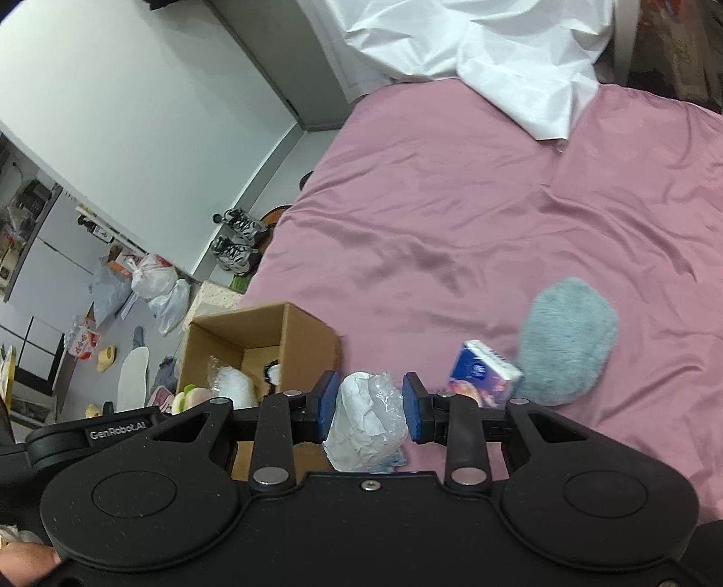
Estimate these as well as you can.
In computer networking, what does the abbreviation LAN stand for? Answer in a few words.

Local area network

How far from the camera would you say pixel (400,29) is? Use cm.

47.9

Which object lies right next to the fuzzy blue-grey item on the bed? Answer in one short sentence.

A small purple and white printed box lies next to it.

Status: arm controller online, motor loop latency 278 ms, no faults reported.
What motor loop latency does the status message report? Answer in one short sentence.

The reported motor loop latency is 278 ms.

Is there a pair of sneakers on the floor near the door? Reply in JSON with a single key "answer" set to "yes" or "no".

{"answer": "yes"}

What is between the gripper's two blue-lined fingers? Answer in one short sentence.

A crumpled, whitish clear plastic bag is between the gripper's fingers.

Can you tell how far the crumpled plastic bag at (368,418) is from the camera? Use cm.

12.6

what depth is pixel (547,54) at
Use cm.

41.6

